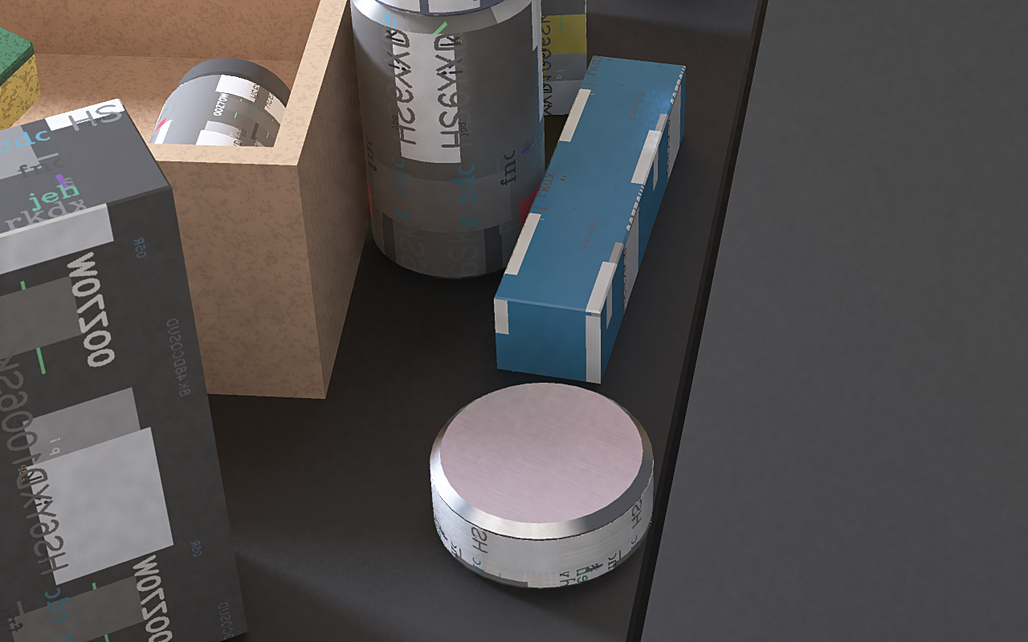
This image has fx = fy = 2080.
The can @ x=542, y=485 or the spot at x=92, y=129: which one is nearer the camera?
Answer:
spot at x=92, y=129
Which would the camera see as farther away: the box @ x=590, y=221 or the spot at x=91, y=27?
Answer:
spot at x=91, y=27
Is the spot at x=205, y=604 nearer than 1000 millimetres to the camera or not? Return a boolean.
Answer:
true
How far does the camera sit from the spot at x=267, y=137 (mm)?
Answer:
921
